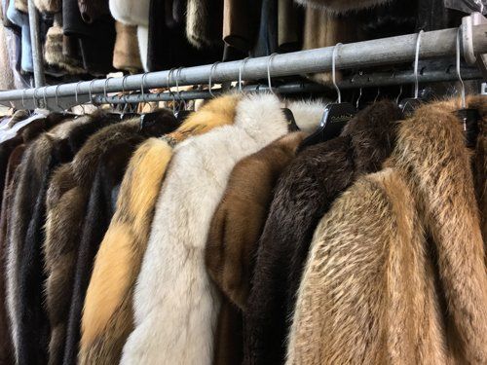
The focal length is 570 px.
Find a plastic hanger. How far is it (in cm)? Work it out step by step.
Position in the image: (465, 111)
Endpoints: (459, 28), (472, 146)
Apparent size = sqrt((472 - 459)**2 + (146 - 28)**2) = 119 px
Physical size ~ 14.1 cm
Depth = focal length * physical size / apparent size = 570 * 14.1 / 119 = 67.5 cm
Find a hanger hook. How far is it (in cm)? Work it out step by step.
Position in the image: (458, 69)
Endpoints: (458, 28), (463, 108)
Apparent size = sqrt((463 - 458)**2 + (108 - 28)**2) = 80 px
Physical size ~ 9.5 cm
Depth = focal length * physical size / apparent size = 570 * 9.5 / 80 = 67.7 cm
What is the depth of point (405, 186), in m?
0.647
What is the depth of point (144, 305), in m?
0.715
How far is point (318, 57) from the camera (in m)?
0.781
